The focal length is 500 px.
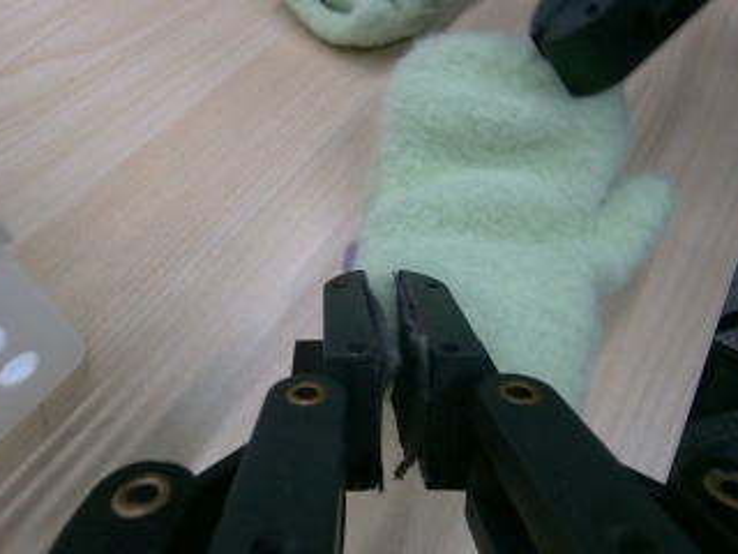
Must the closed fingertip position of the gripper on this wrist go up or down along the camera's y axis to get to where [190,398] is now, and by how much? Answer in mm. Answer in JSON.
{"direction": "down", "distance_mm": 25}

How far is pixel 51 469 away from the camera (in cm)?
11.9

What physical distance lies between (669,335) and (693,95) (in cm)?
11.6

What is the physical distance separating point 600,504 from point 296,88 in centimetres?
17.9

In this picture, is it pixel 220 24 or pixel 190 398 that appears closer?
pixel 190 398

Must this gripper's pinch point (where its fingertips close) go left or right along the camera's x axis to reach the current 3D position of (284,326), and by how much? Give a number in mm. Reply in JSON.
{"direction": "left", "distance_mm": 28}

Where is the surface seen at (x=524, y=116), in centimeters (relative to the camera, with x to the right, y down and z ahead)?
(4.5, -4.6, 14.7)

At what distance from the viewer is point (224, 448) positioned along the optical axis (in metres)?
0.126

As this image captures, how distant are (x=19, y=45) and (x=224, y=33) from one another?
81 millimetres

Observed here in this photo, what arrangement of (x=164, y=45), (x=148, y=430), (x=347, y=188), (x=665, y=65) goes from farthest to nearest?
(x=665, y=65), (x=164, y=45), (x=347, y=188), (x=148, y=430)

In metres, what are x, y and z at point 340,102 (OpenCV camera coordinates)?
(-0.011, -0.067, 0.192)

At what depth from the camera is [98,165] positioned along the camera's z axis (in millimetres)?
166

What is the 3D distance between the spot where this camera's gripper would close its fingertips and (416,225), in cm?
3.3

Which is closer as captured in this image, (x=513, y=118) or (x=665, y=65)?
(x=513, y=118)

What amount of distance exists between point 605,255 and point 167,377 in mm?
131

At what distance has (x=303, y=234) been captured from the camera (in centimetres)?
16.1

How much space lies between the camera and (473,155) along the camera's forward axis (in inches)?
5.98

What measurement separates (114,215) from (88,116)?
48 millimetres

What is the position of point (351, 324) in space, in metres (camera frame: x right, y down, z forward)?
(-0.003, 0.008, 0.085)

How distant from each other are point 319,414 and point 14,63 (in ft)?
0.669

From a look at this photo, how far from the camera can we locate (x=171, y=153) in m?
0.171

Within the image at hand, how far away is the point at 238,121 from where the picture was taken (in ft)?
0.598

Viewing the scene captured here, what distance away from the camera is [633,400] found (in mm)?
145

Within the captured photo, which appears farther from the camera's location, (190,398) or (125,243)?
(125,243)

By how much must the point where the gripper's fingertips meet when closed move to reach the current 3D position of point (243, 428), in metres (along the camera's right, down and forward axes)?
(-0.036, 0.032, 0.015)

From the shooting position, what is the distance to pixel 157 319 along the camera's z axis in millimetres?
141

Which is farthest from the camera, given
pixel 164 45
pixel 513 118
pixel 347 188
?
pixel 164 45
